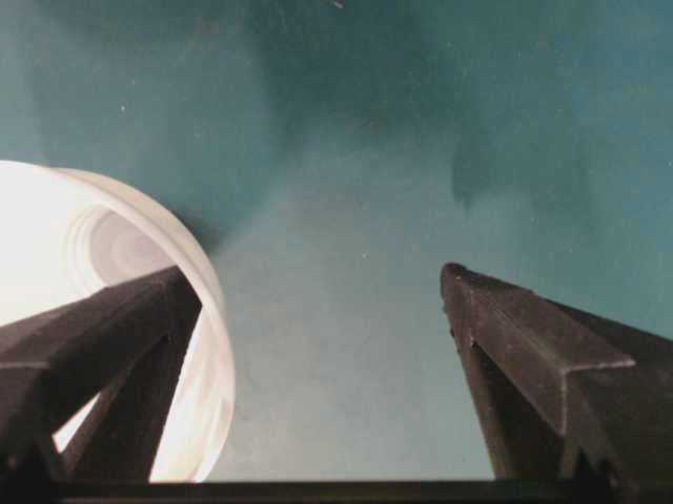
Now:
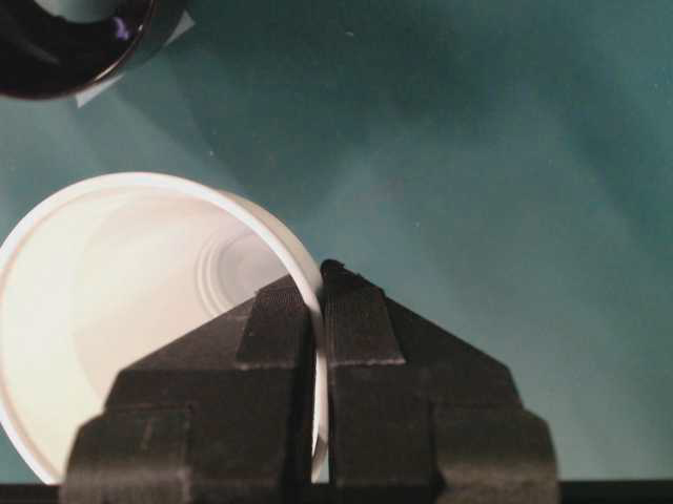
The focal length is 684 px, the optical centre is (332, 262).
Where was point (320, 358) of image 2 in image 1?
moved
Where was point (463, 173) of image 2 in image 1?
[436, 217]
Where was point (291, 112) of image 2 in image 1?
[246, 92]
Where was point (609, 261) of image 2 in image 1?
hidden
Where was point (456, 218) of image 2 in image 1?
[415, 266]
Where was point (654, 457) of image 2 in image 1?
out of view
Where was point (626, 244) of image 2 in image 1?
hidden
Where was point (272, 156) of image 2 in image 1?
[210, 140]
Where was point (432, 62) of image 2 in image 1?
[436, 77]
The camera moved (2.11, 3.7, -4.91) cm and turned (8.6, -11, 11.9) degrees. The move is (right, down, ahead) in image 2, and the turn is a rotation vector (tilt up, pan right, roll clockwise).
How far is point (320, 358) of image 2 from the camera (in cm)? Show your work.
Match in image 1: it moved, so can't triangulate
Estimated depth ≈ 12.4 cm
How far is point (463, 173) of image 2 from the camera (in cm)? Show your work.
Match in image 1: (436, 217)
Lens distortion: small
Without the rotation = (436, 217) rotated by (-8.6, 11, -11.9) degrees = (574, 284)
Disparity in x = 574 - 463 = 111 px
Pixels from centre = 574 - 332 = 242 px
Depth = (focal length · move right - pixels from centre · move ahead) / disparity = (684 · 2.11 - 242 · (-4.91)) / 111 = (1443.24 - (-1188.22)) / 111 = 2631.46 / 111 = 23.7 cm
